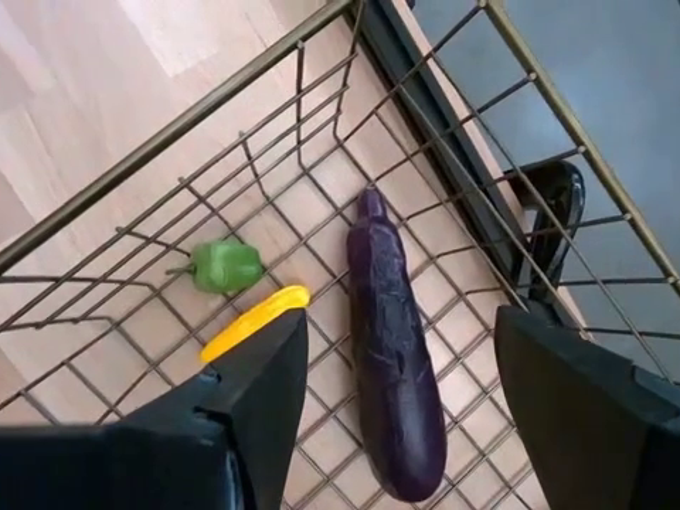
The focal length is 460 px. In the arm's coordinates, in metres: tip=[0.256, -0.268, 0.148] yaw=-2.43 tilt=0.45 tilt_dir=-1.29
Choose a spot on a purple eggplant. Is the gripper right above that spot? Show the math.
Purple eggplant: at (394, 370)
Going straight down, the gripper lands at: (314, 301)
Gap right in the image: about 0.034 m
Gap up in the image: about -0.032 m
Image right, in the arm's axes = (cos(yaw), sin(yaw)) = (cos(-2.43), sin(-2.43)) = (-0.757, -0.653)
Image up, in the arm's axes = (-sin(yaw), cos(yaw)) = (0.653, -0.757)
Move = gap right * image right + gap up * image up = 0.034 * (-0.757, -0.653) + (-0.032) * (0.653, -0.757) = (-0.047, 0.002) m
Goal = tip + move = (0.256, -0.268) + (-0.047, 0.002) = (0.209, -0.266) m
Length of the move = sqrt((-0.047)^2 + 0.002^2) = 0.047 m
Lined up (within 0.02 m)? 0.047 >= 0.02, so no
